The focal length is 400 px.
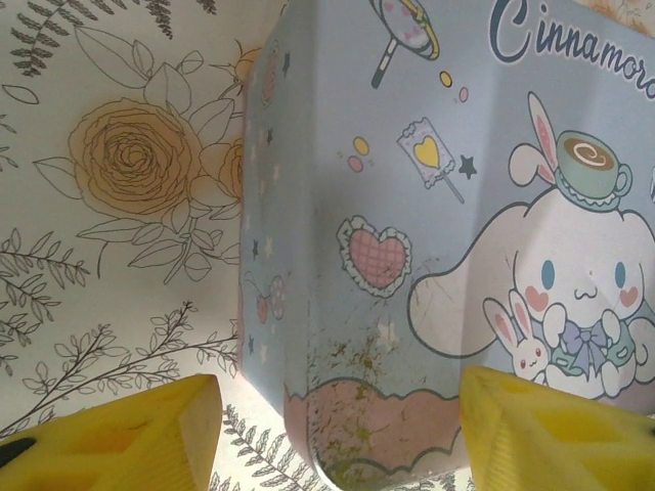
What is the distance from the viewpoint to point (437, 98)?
9.4 centimetres

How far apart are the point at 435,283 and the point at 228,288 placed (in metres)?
0.08

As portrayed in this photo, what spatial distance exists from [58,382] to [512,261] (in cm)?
13.7

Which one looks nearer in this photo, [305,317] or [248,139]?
[305,317]

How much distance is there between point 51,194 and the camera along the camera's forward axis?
0.401 feet

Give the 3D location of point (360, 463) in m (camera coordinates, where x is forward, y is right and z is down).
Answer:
(0.083, 0.006, 0.046)

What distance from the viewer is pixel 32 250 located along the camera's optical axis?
119mm

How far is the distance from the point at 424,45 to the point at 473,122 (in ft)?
0.07

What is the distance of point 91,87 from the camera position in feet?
0.42

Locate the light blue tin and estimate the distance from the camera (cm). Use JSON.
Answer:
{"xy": [430, 205], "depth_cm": 9.3}

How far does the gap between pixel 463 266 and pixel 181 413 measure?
0.07 meters

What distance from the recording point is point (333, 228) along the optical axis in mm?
83

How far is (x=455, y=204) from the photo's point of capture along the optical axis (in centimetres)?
9.7

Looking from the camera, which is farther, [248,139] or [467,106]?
[248,139]

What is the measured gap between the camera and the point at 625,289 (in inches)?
4.95

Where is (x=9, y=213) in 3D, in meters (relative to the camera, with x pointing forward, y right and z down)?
(0.117, -0.096, -0.010)

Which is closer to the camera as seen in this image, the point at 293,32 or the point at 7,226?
the point at 293,32

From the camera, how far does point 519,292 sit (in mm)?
105
